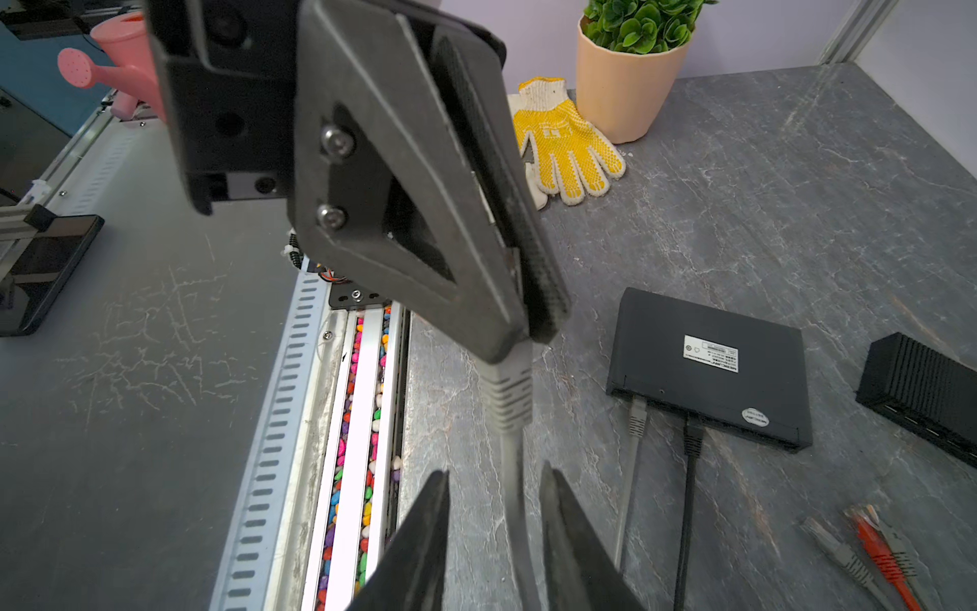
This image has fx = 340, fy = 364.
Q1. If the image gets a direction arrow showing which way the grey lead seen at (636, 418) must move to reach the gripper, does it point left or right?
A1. Left.

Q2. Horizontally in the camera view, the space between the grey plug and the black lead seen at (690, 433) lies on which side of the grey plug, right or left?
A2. Right.

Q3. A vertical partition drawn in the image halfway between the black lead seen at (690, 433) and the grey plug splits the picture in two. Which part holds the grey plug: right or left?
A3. Left.

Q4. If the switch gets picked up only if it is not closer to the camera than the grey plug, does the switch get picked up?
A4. Yes.

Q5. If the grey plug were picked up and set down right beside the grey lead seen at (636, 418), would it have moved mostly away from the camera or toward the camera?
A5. Away from the camera.

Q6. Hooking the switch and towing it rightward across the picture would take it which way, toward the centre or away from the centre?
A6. Away from the centre.

